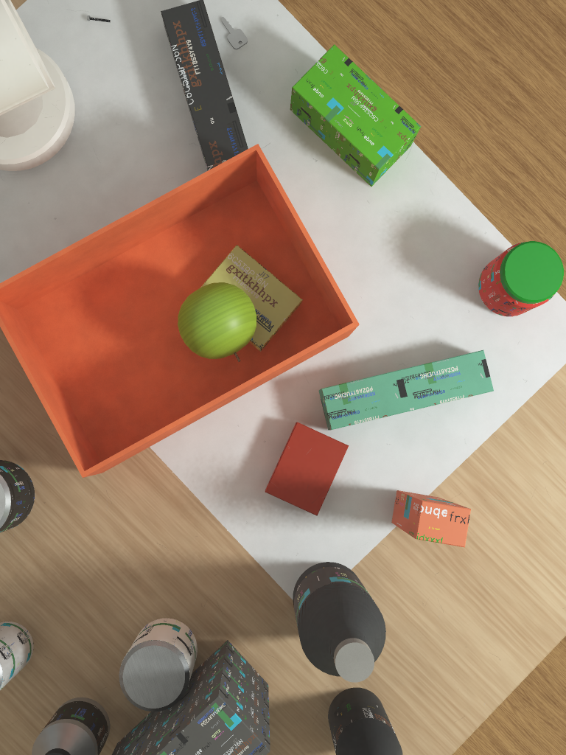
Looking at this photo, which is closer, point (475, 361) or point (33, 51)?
point (33, 51)

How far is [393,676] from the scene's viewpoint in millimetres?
1064

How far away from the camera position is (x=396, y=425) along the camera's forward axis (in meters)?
1.079

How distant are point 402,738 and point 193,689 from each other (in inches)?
9.68

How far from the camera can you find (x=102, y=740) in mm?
1006

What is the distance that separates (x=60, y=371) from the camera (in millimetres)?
1072

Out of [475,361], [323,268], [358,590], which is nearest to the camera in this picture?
[358,590]

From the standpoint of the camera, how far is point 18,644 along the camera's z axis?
1003mm

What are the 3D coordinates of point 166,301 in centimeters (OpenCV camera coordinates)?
(-12.4, -8.2, 107.8)

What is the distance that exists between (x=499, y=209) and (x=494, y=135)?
0.149 meters

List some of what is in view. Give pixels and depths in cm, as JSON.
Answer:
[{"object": "jar", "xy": [521, 279], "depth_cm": 98.4}, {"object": "key", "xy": [234, 35], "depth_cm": 109.6}]

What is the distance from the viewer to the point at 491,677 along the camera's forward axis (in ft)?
3.499

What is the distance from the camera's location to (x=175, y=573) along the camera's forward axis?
3.496 ft

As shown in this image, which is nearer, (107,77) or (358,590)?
(358,590)

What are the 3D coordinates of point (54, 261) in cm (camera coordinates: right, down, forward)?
(-22.0, -11.1, 96.7)

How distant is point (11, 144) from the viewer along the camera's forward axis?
1.052 metres

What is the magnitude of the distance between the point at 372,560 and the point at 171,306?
0.346 meters

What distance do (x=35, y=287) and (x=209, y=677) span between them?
1.387 ft
